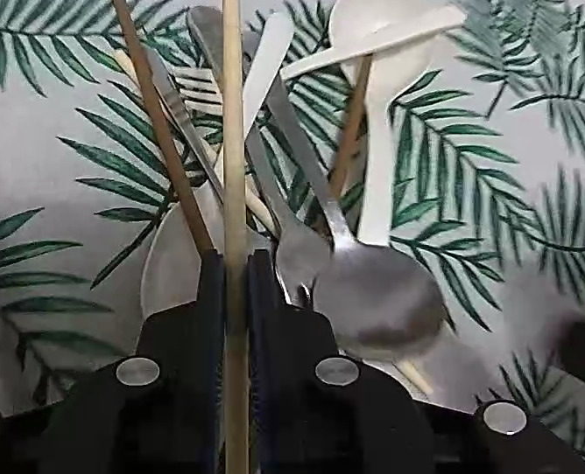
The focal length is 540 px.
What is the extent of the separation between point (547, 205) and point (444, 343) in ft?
0.338

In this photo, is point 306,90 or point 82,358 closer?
point 82,358

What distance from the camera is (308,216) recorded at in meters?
0.221

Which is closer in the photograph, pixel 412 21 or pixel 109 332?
pixel 109 332

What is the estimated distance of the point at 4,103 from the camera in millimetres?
193

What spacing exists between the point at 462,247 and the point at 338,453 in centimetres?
18.0

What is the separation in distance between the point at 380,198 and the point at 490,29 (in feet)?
0.567

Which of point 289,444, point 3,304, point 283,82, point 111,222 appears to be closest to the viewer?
point 289,444

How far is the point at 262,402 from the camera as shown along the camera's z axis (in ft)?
0.266

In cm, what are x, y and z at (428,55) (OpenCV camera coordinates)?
(7.5, -9.5, 27.2)

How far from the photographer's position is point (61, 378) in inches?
6.68

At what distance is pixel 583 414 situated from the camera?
23.1 centimetres

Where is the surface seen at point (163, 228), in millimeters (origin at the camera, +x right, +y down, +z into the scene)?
(-47, -2, 194)

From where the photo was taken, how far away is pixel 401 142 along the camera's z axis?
0.249m

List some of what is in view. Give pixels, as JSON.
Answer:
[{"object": "pale chopstick", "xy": [231, 99]}]

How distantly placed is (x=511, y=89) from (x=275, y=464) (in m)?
0.274

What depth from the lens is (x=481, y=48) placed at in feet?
0.955

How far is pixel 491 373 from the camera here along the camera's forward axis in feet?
0.731
